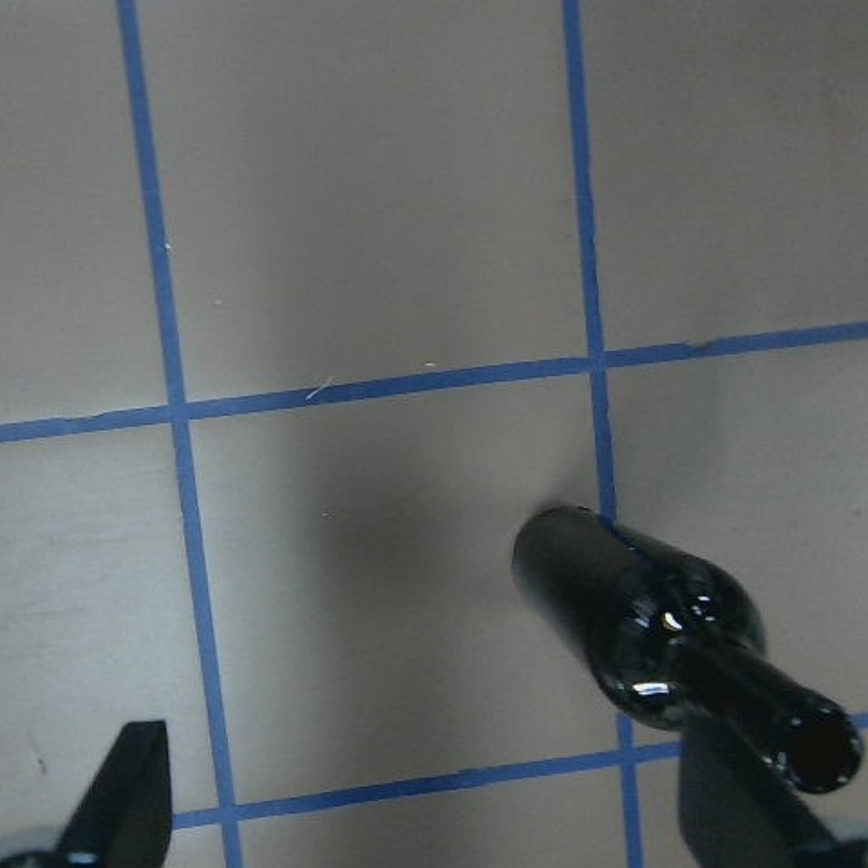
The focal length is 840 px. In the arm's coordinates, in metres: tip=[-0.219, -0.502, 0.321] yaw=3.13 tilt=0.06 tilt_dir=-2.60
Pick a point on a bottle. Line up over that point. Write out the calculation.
Bottle: pixel (664, 628)
Where the gripper would land: (347, 495)
Error right in the picture ≈ 0.113 m
Error up in the picture ≈ -0.029 m
Picture right, in the arm's axes = (cos(yaw), sin(yaw)) = (cos(3.13), sin(3.13)) = (-1.000, 0.012)
Picture up, in the arm's axes = (-sin(yaw), cos(yaw)) = (-0.012, -1.000)
Move = error right × picture right + error up × picture up = 0.113 × (-1.000, 0.012) + (-0.029) × (-0.012, -1.000) = (-0.113, 0.030) m
Goal = tip + move = (-0.219, -0.502) + (-0.113, 0.030) = (-0.332, -0.472) m
Length of the move = √((-0.113)² + 0.030²) = 0.117 m
Lined up to begin with (within 0.02 m)? 0.117 ≥ 0.02, so no
